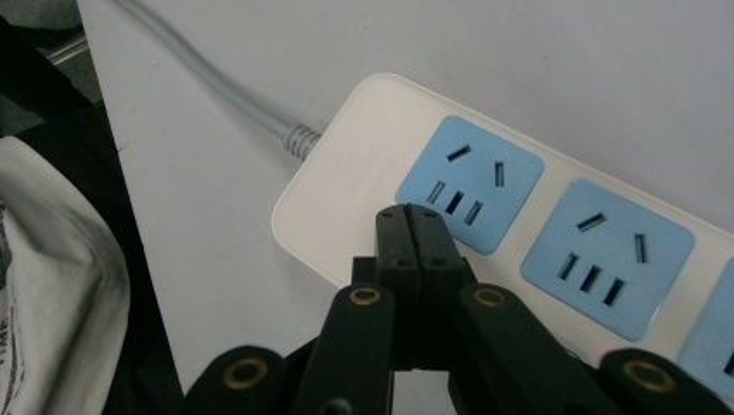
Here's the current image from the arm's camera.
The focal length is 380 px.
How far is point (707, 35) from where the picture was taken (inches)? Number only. 6
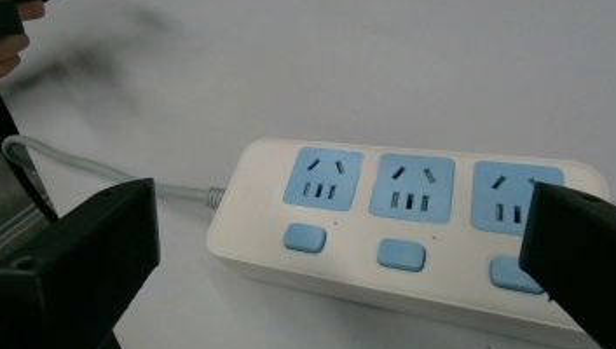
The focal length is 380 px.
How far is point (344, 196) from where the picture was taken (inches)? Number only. 7
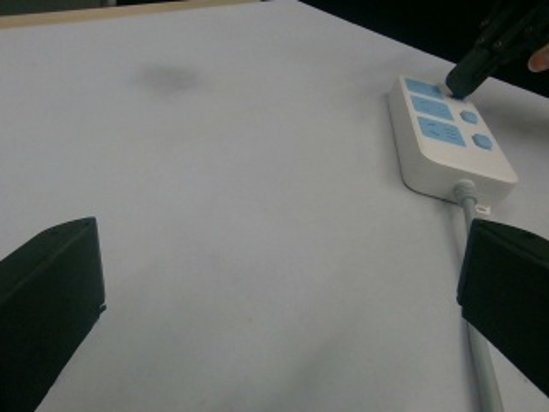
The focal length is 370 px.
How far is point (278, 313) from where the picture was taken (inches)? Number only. 7
